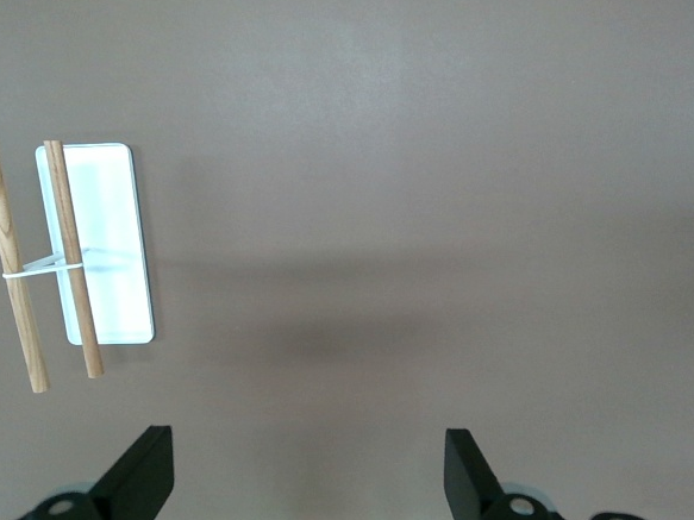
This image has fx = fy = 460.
Input: If you measured from the camera, would the surface at (599, 62) or the surface at (570, 513) be closer? Use a full sentence.
Output: Of the two, the surface at (599, 62) and the surface at (570, 513), the one nearest the camera is the surface at (599, 62).
Input: What's the distance between the surface at (520, 265) and the surface at (70, 317), in metres? Use a full sentence.
Output: As the crow flies, the surface at (520, 265) to the surface at (70, 317) is 0.553 m.
Input: What depth does the camera see the surface at (520, 265) at, in metres? Use a full sentence.
Output: The camera sees the surface at (520, 265) at a depth of 0.555 m.
Input: i need the depth for the surface at (75, 89)
I need it in metres. Use a full sentence.
Output: Relative to the camera, the surface at (75, 89) sits at a depth of 0.506 m.
Input: Distance of the surface at (504, 17) from the lens, in metres? Use a full sentence.
Output: From where the picture was taken, the surface at (504, 17) is about 0.495 m away.
Input: Where along the depth axis is the surface at (70, 317), counting from the camera, in metres? Use a full sentence.
Output: The surface at (70, 317) sits 0.560 m from the camera.
